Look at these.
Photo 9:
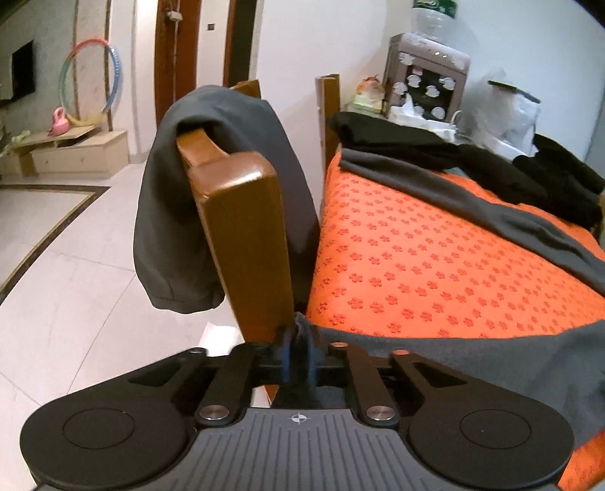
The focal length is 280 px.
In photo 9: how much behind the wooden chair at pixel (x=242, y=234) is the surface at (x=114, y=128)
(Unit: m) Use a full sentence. Along the optical axis, the surface at (x=114, y=128) is offset behind the wooden chair at pixel (x=242, y=234) by 2.06 m.
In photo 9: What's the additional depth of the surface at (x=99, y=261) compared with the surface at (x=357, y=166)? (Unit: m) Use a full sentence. The distance from the camera to the surface at (x=99, y=261) exceeds that to the surface at (x=357, y=166) by 0.83 m.
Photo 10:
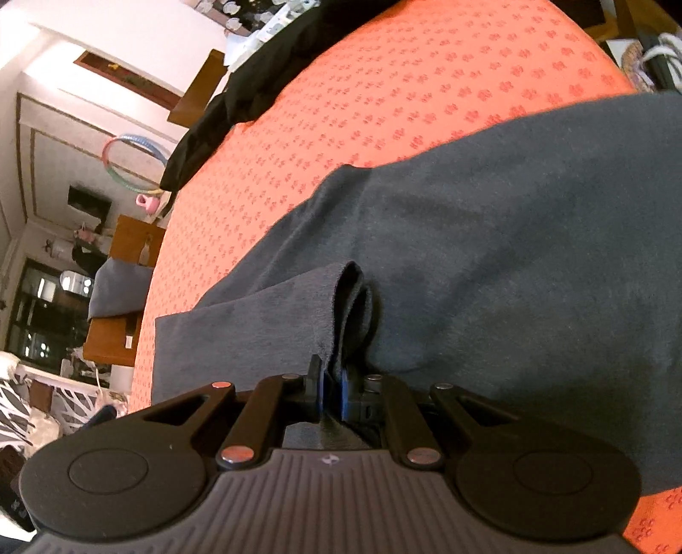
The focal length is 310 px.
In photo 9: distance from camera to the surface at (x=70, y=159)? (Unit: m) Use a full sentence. Along the camera's viewing axis, the surface at (x=70, y=159) is 2.02 m out.
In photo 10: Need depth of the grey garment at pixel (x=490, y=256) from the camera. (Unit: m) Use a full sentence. The camera sees the grey garment at pixel (x=490, y=256) at a depth of 0.13 m.
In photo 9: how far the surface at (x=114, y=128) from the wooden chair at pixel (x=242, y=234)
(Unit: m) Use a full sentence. As the crow flies, the surface at (x=114, y=128) to the wooden chair at pixel (x=242, y=234) is 3.07 m.
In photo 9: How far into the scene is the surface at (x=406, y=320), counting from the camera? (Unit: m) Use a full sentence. The surface at (x=406, y=320) is at a depth of 0.22 m.
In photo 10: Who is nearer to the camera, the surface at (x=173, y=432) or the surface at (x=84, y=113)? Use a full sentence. For the surface at (x=173, y=432) versus the surface at (x=84, y=113), closer to the camera is the surface at (x=173, y=432).
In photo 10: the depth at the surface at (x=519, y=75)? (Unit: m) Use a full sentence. The surface at (x=519, y=75) is at a depth of 0.17 m.
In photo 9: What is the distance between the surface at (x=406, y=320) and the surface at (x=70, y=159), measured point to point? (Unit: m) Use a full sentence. In the real scene, the surface at (x=406, y=320) and the surface at (x=70, y=159) are separated by 3.19 m, point to point.
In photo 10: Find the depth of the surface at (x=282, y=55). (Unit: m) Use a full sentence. The range from the camera to the surface at (x=282, y=55) is 0.41 m.
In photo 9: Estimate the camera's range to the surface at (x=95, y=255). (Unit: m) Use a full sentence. From the look of it, the surface at (x=95, y=255) is 1.29 m from the camera.
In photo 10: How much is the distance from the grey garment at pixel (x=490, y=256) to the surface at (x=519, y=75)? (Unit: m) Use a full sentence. The 3D distance between the grey garment at pixel (x=490, y=256) and the surface at (x=519, y=75) comes to 0.16 m.
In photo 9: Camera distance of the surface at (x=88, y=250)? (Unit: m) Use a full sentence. Along the camera's viewing axis, the surface at (x=88, y=250) is 1.31 m out.
